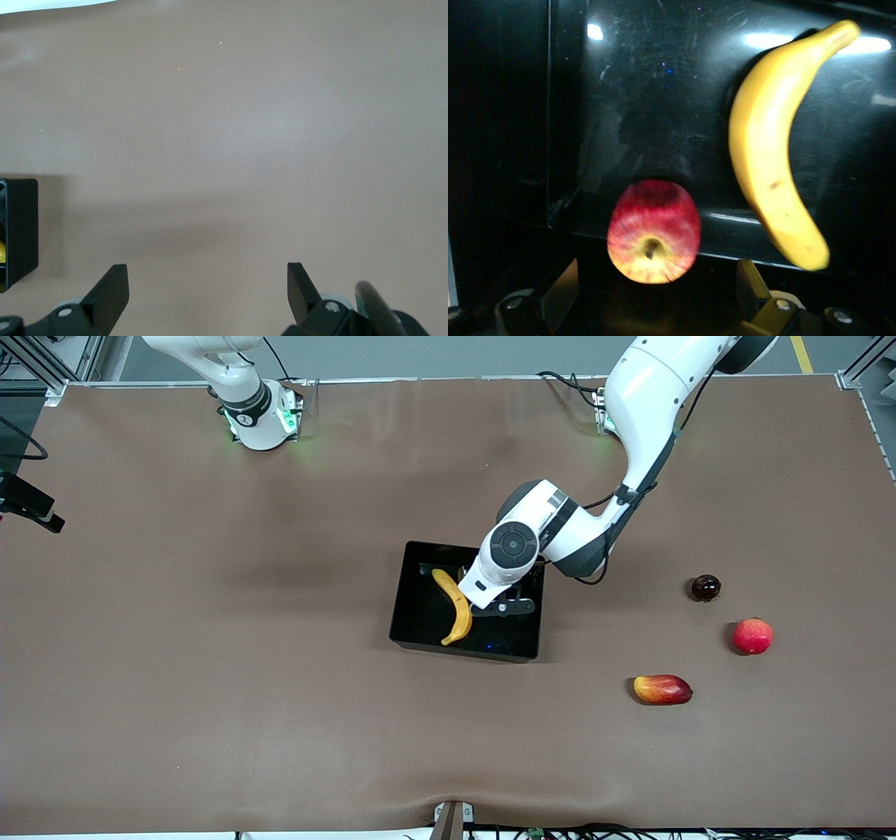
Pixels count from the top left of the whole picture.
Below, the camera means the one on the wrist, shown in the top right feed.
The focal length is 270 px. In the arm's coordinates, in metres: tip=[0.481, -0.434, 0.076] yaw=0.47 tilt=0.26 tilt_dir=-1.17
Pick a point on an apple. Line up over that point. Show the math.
Apple: pixel (653, 230)
Where the gripper would land: (658, 259)
Error right in the picture ≈ -0.002 m
Error up in the picture ≈ 0.021 m
Picture right, in the arm's axes = (cos(yaw), sin(yaw)) = (cos(0.47), sin(0.47)) = (0.892, 0.453)
Picture up, in the arm's axes = (-sin(yaw), cos(yaw)) = (-0.453, 0.892)
Move = error right · picture right + error up · picture up = -0.002 · (0.892, 0.453) + 0.021 · (-0.453, 0.892) = (-0.011, 0.018) m
Target = tip + move = (0.481, -0.434) + (-0.011, 0.018) = (0.470, -0.416) m
Distance to move = √((-0.011)² + 0.018²) = 0.021 m
Already lined up (within 0.02 m)? 0.021 ≥ 0.02, so no
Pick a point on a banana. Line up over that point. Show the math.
Banana: pixel (770, 140)
Where the gripper would land: (658, 259)
Error right in the picture ≈ 0.076 m
Error up in the picture ≈ 0.070 m
Picture right, in the arm's axes = (cos(yaw), sin(yaw)) = (cos(0.47), sin(0.47)) = (0.892, 0.453)
Picture up, in the arm's axes = (-sin(yaw), cos(yaw)) = (-0.453, 0.892)
Move = error right · picture right + error up · picture up = 0.076 · (0.892, 0.453) + 0.070 · (-0.453, 0.892) = (0.036, 0.097) m
Target = tip + move = (0.481, -0.434) + (0.036, 0.097) = (0.517, -0.337) m
Distance to move = √(0.036² + 0.097²) = 0.103 m
Already lined up (within 0.02 m)? 0.103 ≥ 0.02, so no
